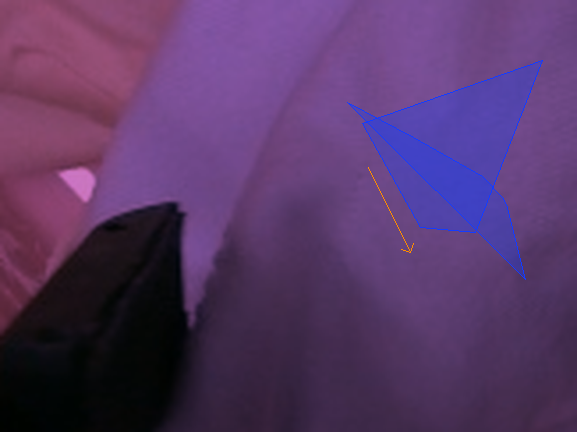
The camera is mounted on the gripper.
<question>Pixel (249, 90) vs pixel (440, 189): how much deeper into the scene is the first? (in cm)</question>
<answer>3.1 centimetres</answer>
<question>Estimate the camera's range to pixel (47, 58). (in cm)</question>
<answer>14.5 centimetres</answer>
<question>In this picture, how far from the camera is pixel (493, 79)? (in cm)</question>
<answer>8.5 centimetres</answer>
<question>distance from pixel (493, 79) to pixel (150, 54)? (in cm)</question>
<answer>7.5 centimetres</answer>
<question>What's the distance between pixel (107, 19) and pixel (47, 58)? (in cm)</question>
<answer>1.4 centimetres</answer>
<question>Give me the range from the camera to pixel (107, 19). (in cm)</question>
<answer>14.0 centimetres</answer>
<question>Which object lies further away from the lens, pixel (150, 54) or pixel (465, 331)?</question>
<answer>Pixel (150, 54)</answer>
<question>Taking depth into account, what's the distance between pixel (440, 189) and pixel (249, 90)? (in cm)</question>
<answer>4.3 centimetres</answer>
